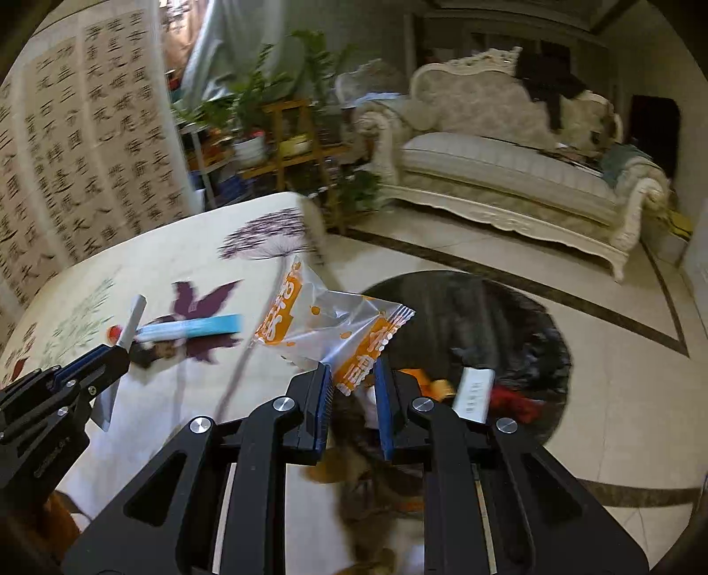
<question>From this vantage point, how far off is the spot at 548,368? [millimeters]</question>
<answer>Looks like 241 millimeters.</answer>
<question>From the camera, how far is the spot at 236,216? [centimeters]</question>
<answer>It's about 38.5 centimeters away.</answer>
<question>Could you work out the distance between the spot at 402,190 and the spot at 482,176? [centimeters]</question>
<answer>Straight line: 50.1 centimeters.</answer>
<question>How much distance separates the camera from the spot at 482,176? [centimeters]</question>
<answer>Roughly 119.7 centimeters from the viewpoint.</answer>
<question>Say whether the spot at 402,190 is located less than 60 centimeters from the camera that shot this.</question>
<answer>nope</answer>
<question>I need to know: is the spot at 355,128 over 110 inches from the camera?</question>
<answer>nope</answer>
